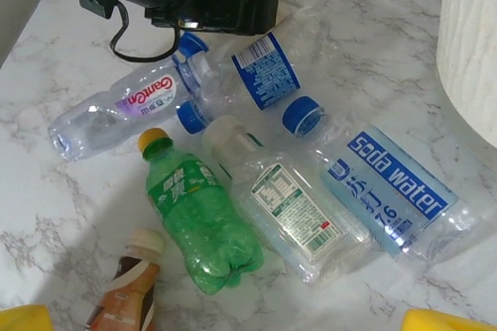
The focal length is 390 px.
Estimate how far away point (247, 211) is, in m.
0.305
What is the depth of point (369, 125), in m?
0.285
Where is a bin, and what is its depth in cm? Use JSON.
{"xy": [492, 36], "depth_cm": 19.0}
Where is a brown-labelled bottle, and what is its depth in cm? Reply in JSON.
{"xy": [111, 328], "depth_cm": 30.5}
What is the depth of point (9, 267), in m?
0.429
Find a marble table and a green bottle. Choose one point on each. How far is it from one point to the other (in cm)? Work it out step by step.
Marble table: at (16, 214), depth ≈ 45.0 cm
Green bottle: at (200, 225), depth ≈ 30.4 cm
Offset across the image ≈ 22.3 cm
Depth offset = 45.0 − 30.4 = 14.6 cm
Straight-line distance = √(offset across the image² + depth offset²) = √(22.3² + 14.6²) = 26.7 cm
